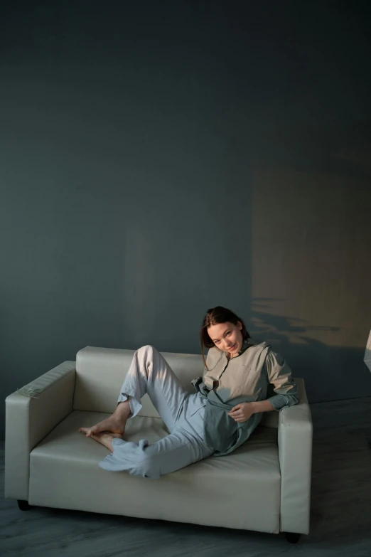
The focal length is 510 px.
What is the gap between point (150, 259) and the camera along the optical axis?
3.56 metres

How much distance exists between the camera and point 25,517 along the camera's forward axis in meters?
2.31

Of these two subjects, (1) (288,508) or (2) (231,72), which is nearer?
(1) (288,508)

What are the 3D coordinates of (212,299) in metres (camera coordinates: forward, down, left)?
(3.66, 0.15, -0.19)

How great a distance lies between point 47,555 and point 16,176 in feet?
7.46

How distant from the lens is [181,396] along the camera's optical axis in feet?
8.20

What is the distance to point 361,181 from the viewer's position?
3.85 meters

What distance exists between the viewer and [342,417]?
3633mm

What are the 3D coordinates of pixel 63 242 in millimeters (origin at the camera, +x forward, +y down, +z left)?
(3443, -246, 826)

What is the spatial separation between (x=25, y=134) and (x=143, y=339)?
62.7 inches

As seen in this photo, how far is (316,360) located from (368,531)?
1.71 meters

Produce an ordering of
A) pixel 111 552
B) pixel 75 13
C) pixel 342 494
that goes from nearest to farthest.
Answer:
pixel 111 552, pixel 342 494, pixel 75 13

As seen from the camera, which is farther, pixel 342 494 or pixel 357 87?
pixel 357 87

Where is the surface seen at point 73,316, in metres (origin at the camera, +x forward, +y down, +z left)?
(3.50, 0.26, 0.77)

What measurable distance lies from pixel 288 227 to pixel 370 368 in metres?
1.28

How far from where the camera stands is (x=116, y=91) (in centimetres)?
344

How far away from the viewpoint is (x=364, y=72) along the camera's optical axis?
378cm

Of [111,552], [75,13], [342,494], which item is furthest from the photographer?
[75,13]

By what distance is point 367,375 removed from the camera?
4020 mm

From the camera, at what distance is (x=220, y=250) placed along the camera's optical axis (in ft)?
12.0

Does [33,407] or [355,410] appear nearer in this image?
[33,407]

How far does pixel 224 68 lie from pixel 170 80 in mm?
399

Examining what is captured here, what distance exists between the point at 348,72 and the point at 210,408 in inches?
109
